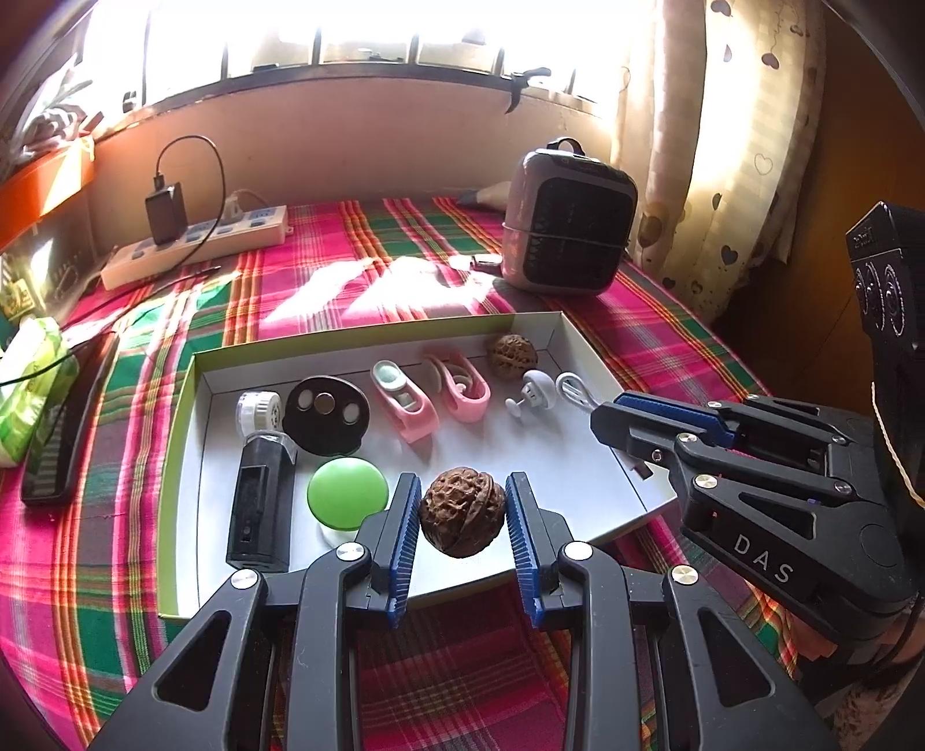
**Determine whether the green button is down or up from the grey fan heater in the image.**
Down

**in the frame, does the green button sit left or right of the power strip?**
Right

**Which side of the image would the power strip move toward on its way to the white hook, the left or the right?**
Right

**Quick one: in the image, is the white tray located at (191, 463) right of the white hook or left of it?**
Left

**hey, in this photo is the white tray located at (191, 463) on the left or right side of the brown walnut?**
Left

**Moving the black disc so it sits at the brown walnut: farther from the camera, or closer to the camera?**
Closer

